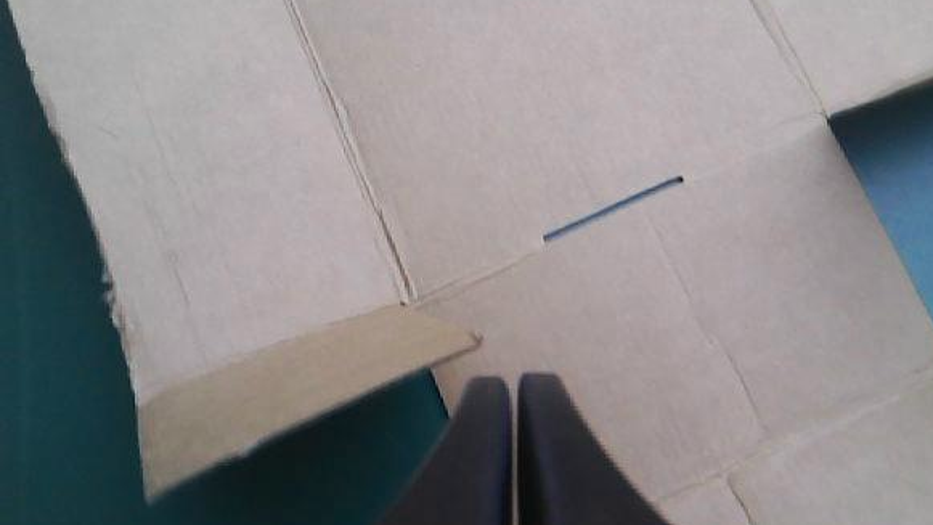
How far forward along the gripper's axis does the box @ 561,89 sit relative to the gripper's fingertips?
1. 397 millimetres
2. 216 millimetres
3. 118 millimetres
2. 216 millimetres
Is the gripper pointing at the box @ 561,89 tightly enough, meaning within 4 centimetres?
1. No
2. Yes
2. Yes
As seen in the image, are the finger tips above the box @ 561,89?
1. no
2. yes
1. no
